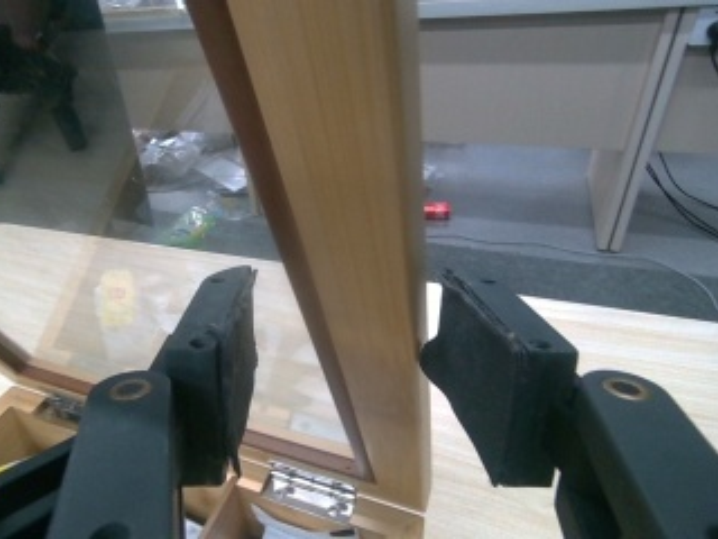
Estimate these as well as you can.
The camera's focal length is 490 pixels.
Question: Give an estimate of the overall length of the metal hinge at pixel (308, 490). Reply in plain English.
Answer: 3.8 centimeters.

